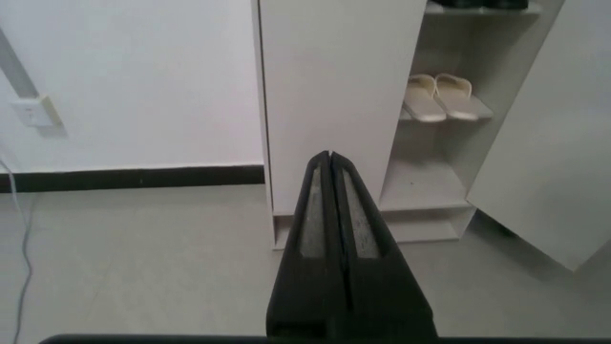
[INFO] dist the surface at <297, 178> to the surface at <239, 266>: 31.6 cm
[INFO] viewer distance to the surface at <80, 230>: 89.4 cm
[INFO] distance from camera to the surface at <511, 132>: 64.4 cm
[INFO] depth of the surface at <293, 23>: 46.8 cm
